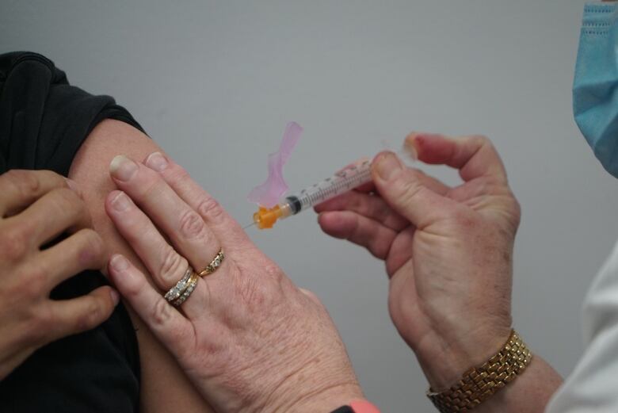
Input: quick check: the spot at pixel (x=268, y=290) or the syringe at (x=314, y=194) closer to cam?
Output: the spot at pixel (x=268, y=290)
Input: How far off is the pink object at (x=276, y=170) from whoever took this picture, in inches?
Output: 16.7 inches
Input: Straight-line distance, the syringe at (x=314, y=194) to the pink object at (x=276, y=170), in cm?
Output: 2.9 centimetres
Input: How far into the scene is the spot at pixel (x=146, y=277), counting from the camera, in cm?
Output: 36.7 centimetres
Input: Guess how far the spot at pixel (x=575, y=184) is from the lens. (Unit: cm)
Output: 55.7 centimetres
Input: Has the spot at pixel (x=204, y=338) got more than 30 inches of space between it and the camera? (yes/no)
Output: no
